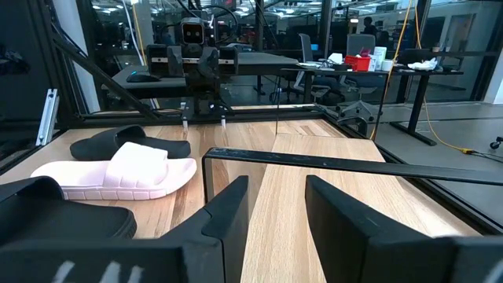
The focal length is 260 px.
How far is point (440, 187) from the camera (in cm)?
41.1
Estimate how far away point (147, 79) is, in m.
0.986
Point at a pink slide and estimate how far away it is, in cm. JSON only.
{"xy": [140, 176], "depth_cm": 38.5}
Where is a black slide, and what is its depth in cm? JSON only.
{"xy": [97, 148], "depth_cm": 48.7}
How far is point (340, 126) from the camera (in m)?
0.696
